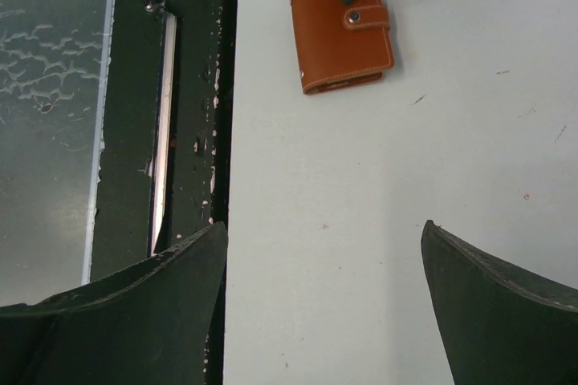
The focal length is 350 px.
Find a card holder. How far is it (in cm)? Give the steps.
Pixel: (343, 47)
Edge pixels: (296, 47), (388, 36)
Size in the image = √((388 - 296)² + (47 - 36)²) = 93 px
True size ≈ 7.9 cm
Distance from the camera = focal length · true size / size in the image = 350 · 7.9 / 93 = 29.7 cm
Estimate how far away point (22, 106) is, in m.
0.35
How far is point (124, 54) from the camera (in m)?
0.34
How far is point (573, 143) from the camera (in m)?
0.27
